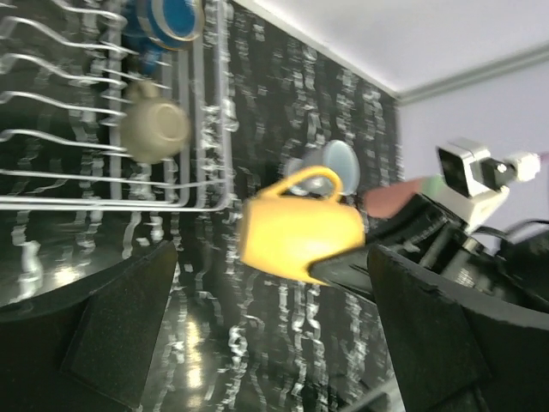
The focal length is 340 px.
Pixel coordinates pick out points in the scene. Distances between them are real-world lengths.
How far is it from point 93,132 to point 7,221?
120mm

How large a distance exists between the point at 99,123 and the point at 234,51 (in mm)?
250

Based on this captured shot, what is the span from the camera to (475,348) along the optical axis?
7.1 cm

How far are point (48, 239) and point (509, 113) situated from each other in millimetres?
933

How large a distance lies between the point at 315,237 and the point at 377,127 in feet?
2.036

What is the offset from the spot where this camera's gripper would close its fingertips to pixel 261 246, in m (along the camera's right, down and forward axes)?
(-0.011, 0.013, 0.139)

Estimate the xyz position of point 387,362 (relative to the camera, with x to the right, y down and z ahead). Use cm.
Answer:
(25.6, 35.2, 76.1)

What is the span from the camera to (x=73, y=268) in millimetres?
338

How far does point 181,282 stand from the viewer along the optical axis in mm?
420

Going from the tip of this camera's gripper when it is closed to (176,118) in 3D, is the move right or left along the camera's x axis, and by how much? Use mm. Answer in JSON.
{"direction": "left", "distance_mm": 102}

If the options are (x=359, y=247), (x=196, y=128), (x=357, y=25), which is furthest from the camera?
(x=357, y=25)

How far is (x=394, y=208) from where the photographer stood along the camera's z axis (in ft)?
2.279

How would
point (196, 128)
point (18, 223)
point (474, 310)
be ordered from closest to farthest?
1. point (474, 310)
2. point (18, 223)
3. point (196, 128)

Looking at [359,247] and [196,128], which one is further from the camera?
[196,128]

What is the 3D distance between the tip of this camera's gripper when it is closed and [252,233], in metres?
0.140

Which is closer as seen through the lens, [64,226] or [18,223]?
[18,223]

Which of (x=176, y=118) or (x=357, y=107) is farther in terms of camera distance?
(x=357, y=107)

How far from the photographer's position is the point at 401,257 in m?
0.124

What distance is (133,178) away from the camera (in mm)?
388

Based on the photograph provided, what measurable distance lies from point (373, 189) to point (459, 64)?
37.7 cm

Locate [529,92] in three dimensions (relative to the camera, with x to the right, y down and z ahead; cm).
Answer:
(57.9, -26.6, 75.4)

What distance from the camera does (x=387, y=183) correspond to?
836mm

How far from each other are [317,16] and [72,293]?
2.177 ft

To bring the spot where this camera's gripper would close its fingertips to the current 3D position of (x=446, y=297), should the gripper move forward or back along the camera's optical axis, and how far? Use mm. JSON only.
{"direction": "back", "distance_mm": 62}

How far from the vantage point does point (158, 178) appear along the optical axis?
0.410 metres

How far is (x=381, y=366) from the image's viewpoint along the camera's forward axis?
0.741m

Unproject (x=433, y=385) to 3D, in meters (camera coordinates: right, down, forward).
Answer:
(0.042, 0.047, 0.089)
